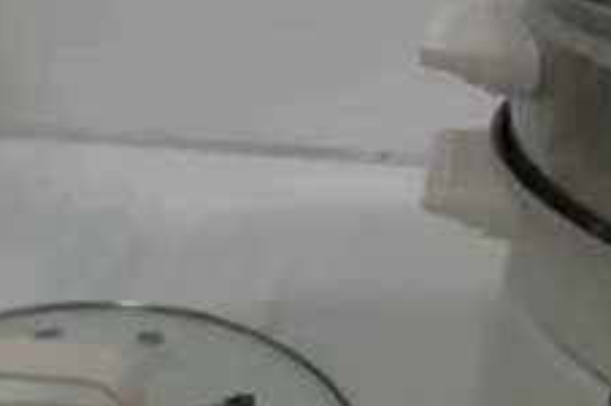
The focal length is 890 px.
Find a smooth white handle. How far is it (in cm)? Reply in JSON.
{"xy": [479, 44], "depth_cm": 33.1}
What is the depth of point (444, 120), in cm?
71.3
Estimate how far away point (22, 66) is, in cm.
71.3
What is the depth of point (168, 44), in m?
0.700
